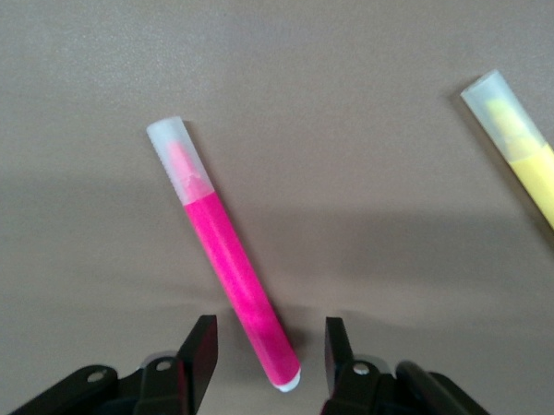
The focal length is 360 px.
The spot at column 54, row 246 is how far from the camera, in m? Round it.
0.17 meters
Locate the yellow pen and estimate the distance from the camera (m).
column 528, row 160, 0.14 meters
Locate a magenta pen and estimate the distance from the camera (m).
column 227, row 262, 0.15 meters
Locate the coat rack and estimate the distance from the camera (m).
no coat rack in this image
